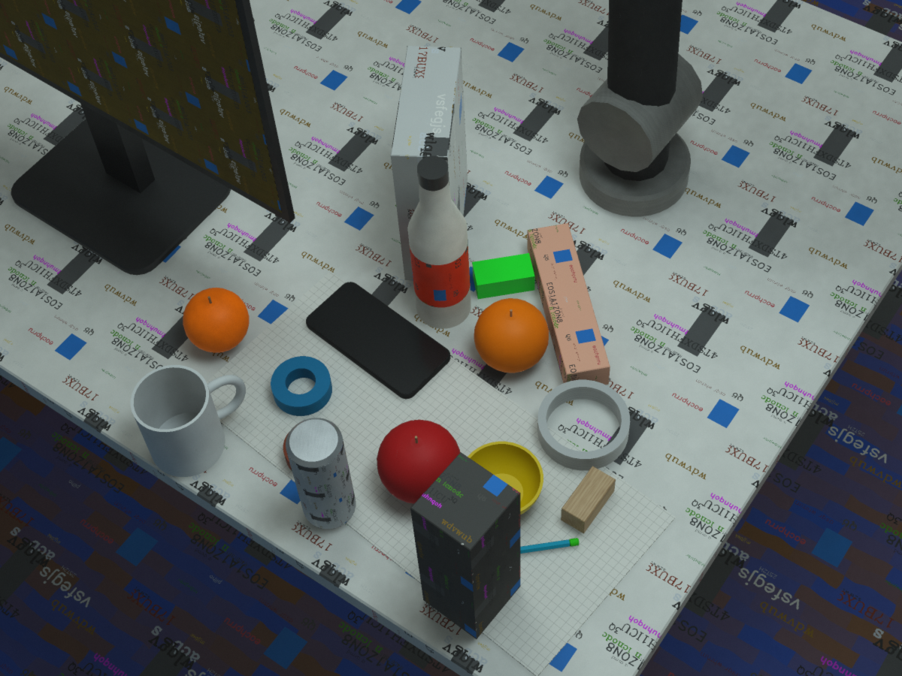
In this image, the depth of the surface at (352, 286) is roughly 158cm.
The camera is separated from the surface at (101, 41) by 142cm.
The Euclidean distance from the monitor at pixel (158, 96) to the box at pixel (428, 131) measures 27cm.
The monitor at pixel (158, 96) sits 143cm from the camera.
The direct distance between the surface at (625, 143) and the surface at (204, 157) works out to 44cm.
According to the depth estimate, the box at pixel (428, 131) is 143cm from the camera.
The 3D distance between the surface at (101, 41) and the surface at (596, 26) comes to 66cm.
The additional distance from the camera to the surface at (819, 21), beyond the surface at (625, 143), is 25cm.
